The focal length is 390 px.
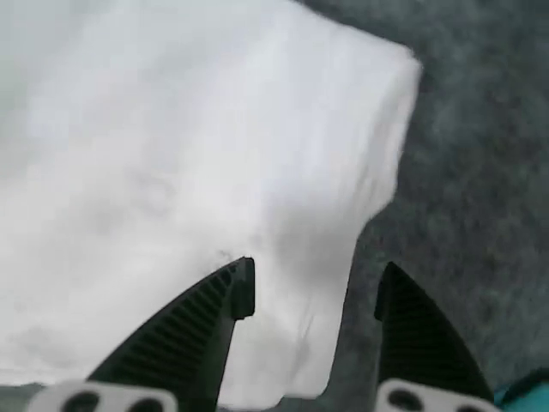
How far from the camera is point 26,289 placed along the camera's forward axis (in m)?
0.154

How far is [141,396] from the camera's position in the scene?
2.97 inches

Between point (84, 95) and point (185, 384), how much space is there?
104 mm

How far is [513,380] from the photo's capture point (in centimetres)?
19.5

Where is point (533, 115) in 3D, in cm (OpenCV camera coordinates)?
(10.0, -3.6, 15.5)

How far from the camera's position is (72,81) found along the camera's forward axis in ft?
0.435

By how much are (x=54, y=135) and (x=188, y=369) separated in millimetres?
100

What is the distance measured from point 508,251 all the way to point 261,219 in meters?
0.111

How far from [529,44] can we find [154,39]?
0.138 metres

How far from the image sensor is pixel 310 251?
0.161 metres

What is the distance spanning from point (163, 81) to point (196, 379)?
10.0cm

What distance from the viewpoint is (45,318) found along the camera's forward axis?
0.158m

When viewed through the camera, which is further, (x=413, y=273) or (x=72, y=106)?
(x=413, y=273)

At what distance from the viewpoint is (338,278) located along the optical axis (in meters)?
0.167

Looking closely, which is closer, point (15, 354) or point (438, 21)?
point (438, 21)

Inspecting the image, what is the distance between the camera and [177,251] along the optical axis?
6.12 inches

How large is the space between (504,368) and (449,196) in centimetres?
9.9

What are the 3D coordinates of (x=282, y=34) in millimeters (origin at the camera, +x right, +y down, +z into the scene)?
(0, -60, 136)

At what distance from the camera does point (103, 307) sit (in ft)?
0.523

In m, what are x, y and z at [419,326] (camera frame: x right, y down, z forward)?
(0.034, 0.030, 0.097)
